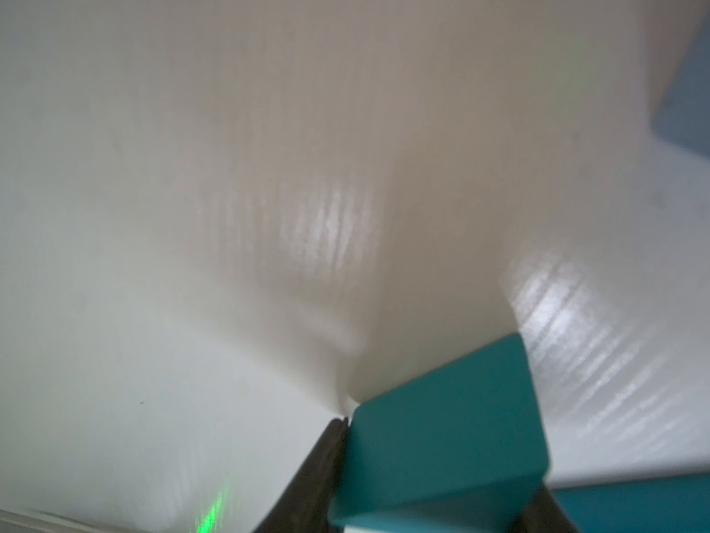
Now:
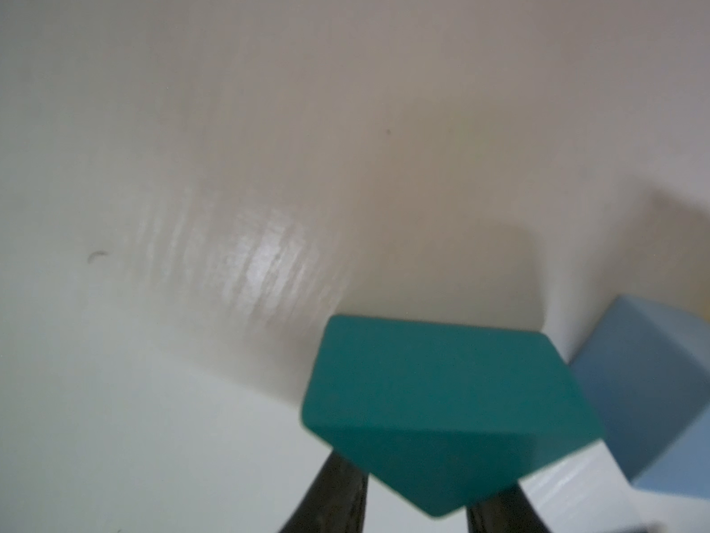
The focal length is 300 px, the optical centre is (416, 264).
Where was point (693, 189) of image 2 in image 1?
out of view
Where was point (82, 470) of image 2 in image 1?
[77, 327]
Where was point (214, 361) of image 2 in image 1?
[123, 159]
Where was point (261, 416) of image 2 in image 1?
[209, 249]
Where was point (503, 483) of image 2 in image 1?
on the gripper
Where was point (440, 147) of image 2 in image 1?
out of view
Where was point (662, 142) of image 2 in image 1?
out of view
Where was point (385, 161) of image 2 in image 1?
out of view
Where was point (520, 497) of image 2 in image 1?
on the gripper
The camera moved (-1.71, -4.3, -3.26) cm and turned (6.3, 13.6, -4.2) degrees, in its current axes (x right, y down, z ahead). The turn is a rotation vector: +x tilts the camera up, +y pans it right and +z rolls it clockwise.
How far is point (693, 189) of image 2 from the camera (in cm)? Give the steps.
In image 1: out of view, so can't triangulate
Estimated depth ≈ 6.7 cm
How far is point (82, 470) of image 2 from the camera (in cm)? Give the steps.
In image 1: (77, 327)
Lens distortion: small, but non-square pixels can throw off triangulation
Estimated depth ≈ 9.5 cm
